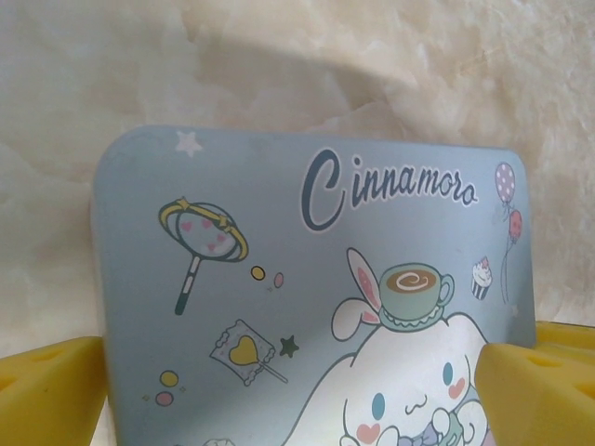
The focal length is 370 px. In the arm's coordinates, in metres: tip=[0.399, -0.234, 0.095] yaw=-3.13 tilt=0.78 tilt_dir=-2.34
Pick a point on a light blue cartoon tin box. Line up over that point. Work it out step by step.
Light blue cartoon tin box: pixel (307, 288)
Where the gripper would land: (291, 358)
Gap right in the image ~ 0.005 m
Gap up in the image ~ 0.018 m
Image right, in the arm's axes = (cos(yaw), sin(yaw)) = (cos(-3.13), sin(-3.13)) = (-1.000, -0.012)
Image up, in the arm's axes = (-sin(yaw), cos(yaw)) = (0.012, -1.000)
Move = gap right * image right + gap up * image up = 0.005 * (-1.000, -0.012) + 0.018 * (0.012, -1.000) = (-0.005, -0.018) m
Target = tip + move = (0.399, -0.234) + (-0.005, -0.018) = (0.394, -0.252) m
Distance to move = sqrt((-0.005)**2 + (-0.018)**2) = 0.019 m
Lined up before moving (within 0.02 m)? 0.019 < 0.02, so yes
